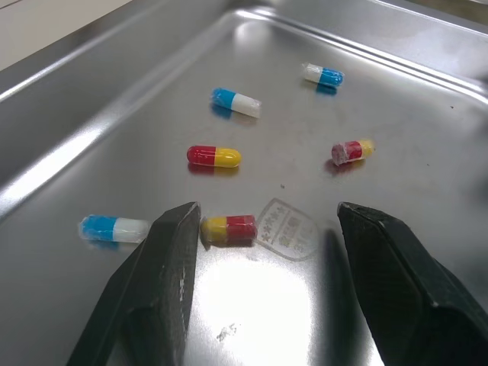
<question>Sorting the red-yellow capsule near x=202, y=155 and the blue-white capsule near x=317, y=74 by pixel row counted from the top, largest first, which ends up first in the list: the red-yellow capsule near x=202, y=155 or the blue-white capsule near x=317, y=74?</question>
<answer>The red-yellow capsule.</answer>
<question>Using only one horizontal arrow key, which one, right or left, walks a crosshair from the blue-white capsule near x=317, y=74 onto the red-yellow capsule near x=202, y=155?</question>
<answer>Left.</answer>
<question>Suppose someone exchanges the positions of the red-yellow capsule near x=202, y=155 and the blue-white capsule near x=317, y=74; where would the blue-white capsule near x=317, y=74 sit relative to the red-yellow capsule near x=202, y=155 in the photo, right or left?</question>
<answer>Left.</answer>
